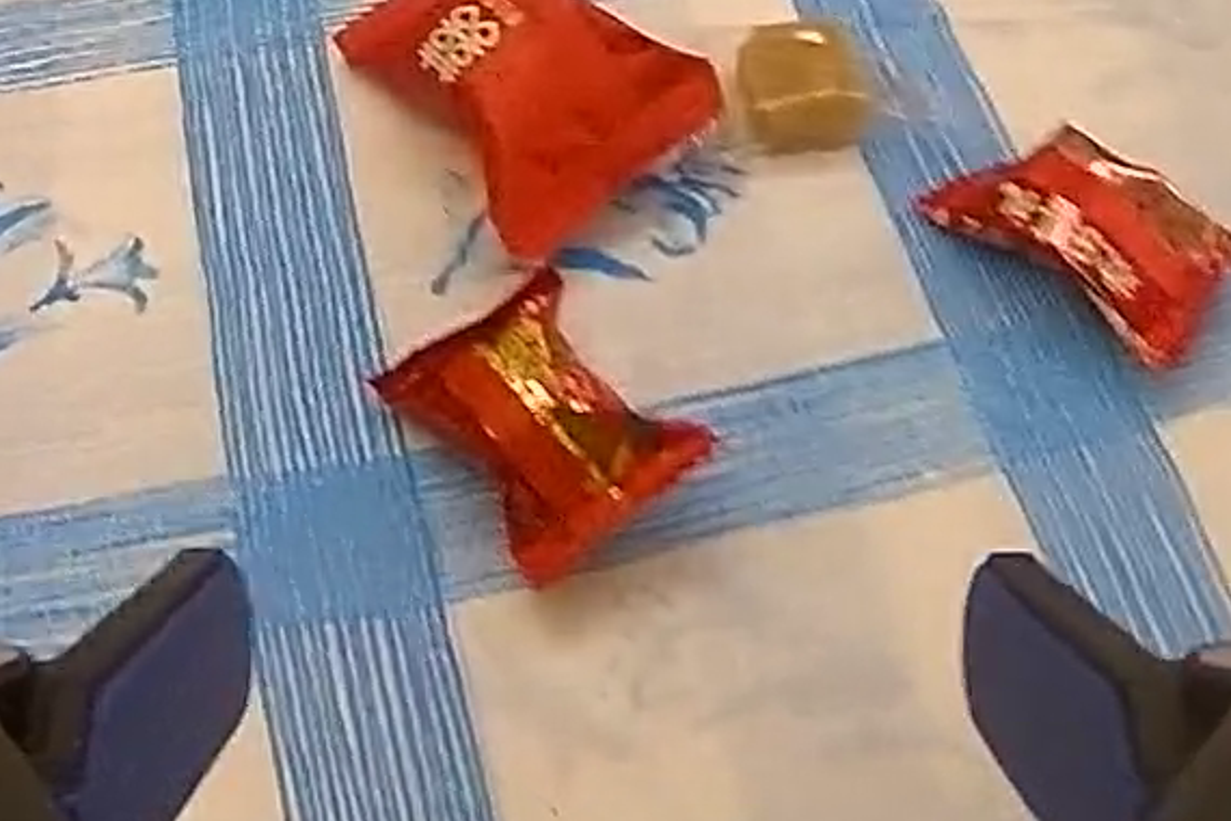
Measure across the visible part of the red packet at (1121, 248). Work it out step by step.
Actual size ≈ 4.2 cm
Endpoints: (1000, 167), (1206, 305)
Apparent size = √((1206 - 1000)² + (305 - 167)²) = 248 px
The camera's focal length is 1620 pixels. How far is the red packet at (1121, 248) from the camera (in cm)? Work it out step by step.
Depth = focal length × actual size / apparent size = 1620 × 4.2 / 248 = 27.4 cm
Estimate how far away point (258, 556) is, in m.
0.23
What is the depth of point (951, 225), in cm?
27.2
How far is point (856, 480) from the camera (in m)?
0.24
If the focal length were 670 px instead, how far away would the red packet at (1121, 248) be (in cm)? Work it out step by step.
Depth = focal length × actual size / apparent size = 670 × 4.2 / 248 = 11.3 cm
